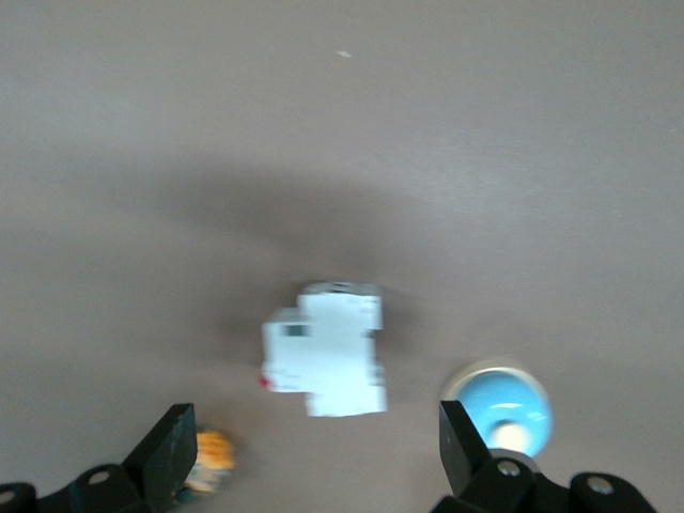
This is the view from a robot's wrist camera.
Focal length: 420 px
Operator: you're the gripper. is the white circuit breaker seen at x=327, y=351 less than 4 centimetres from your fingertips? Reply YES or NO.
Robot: NO
